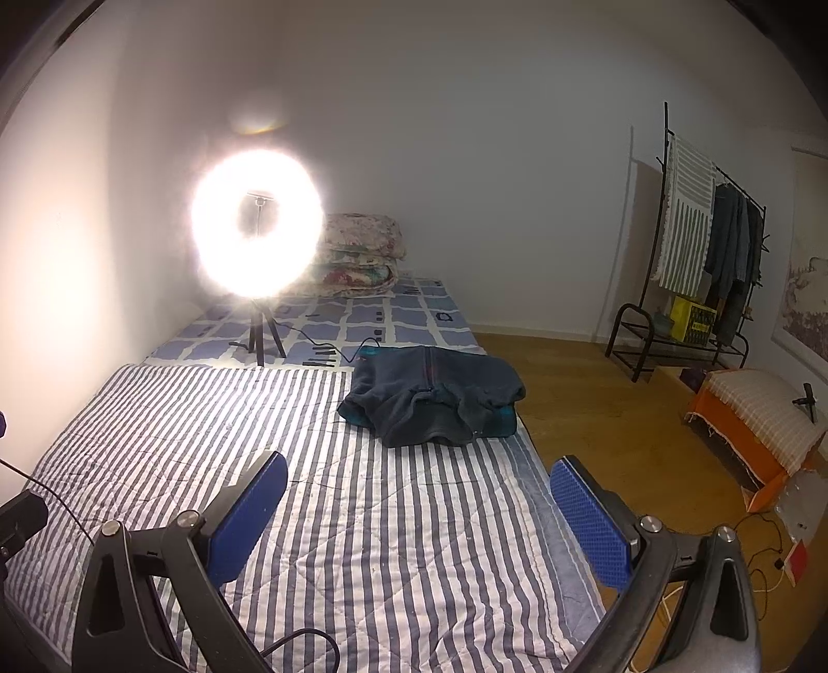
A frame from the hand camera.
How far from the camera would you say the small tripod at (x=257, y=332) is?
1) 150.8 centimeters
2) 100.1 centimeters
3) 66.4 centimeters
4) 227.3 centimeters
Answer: 3) 66.4 centimeters
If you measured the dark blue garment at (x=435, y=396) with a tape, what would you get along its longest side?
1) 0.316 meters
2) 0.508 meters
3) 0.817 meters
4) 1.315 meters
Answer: 1) 0.316 meters
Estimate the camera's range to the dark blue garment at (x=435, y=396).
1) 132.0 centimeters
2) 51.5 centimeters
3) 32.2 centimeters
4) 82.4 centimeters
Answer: 2) 51.5 centimeters
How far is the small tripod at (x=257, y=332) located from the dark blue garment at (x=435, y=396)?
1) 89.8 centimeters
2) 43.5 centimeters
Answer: 2) 43.5 centimeters
